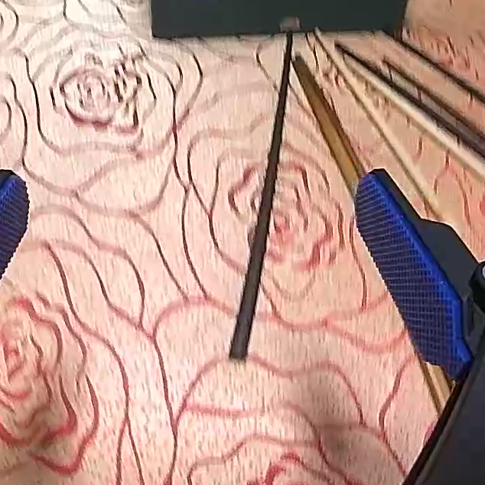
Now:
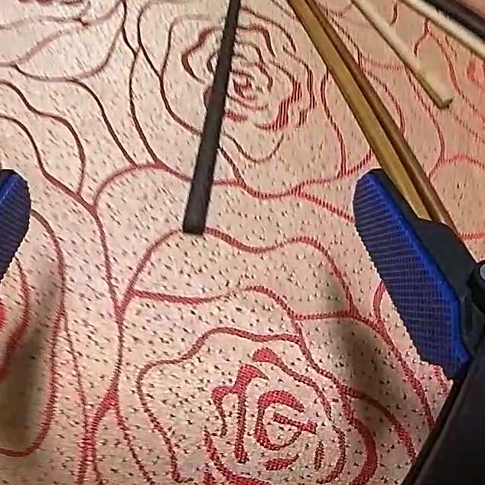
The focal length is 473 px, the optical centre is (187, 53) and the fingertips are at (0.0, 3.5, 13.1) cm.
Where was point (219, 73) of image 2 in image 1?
[262, 213]
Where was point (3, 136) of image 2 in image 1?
[69, 266]
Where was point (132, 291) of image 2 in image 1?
[185, 405]
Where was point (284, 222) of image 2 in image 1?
[311, 351]
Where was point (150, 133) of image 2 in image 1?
[200, 269]
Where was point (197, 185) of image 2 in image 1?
[241, 318]
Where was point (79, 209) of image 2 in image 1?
[140, 337]
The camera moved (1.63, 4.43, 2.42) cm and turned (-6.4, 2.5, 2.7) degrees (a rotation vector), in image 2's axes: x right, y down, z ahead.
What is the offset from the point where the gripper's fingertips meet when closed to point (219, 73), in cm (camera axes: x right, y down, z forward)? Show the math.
In image 1: (262, 213)
Lens distortion: too large to triangulate
Depth ≈ 21.0 cm
Right of the camera = (x - centre x) * depth / focal length = (219 - 187) * 21.0 / 473 = 1.4 cm
Down from the camera = (y - centre y) * depth / focal length = (73 - 53) * 21.0 / 473 = 0.9 cm
From the fingertips = (right, down, depth) - fingertips = (1.4, 0.9, 21.0) - (0.0, 3.5, 13.1) = (1.4, -2.6, 7.9) cm
Would the fingertips close on that exact spot? no
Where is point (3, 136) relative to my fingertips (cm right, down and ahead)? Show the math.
In image 1: (69, 266)
Lens distortion: too large to triangulate
Depth ≈ 18.3 cm
Right of the camera ≈ -7.6 cm
Down from the camera ≈ 3.4 cm
From the fingertips = (right, down, depth) - fingertips = (-7.6, 3.4, 18.3) - (0.0, 3.5, 13.1) = (-7.6, -0.1, 5.2) cm
Would the fingertips close on that exact spot? no
